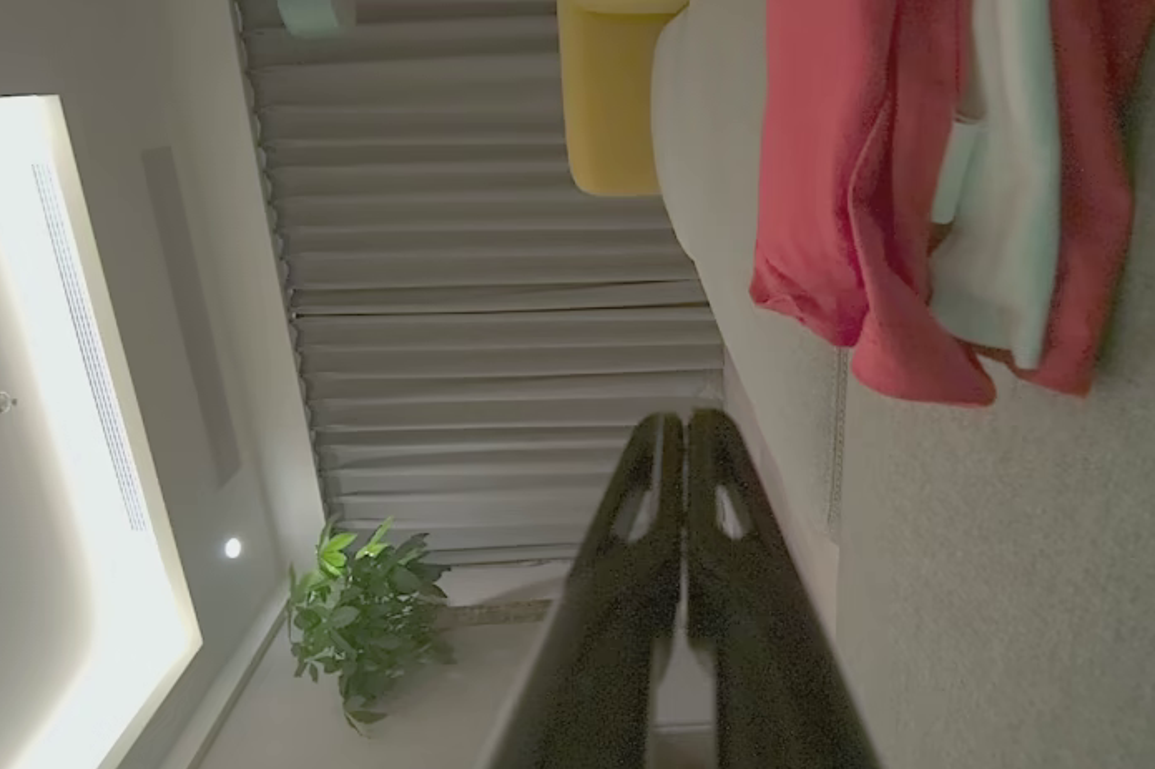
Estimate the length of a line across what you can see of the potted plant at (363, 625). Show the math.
Real size ~ 58.0 cm
Endpoints: (289, 633), (435, 619)
Size in pixels = sqrt((435 - 289)**2 + (633 - 619)**2) = 147 px
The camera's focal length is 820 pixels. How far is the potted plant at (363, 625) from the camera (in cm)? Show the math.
Depth = focal length * real size / size in pixels = 820 * 58.0 / 147 = 323.5 cm
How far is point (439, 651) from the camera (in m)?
3.504
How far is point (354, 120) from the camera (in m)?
3.499
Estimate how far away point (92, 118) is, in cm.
280.5
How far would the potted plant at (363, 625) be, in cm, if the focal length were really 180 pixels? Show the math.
Depth = focal length * real size / size in pixels = 180 * 58.0 / 147 = 71.0 cm
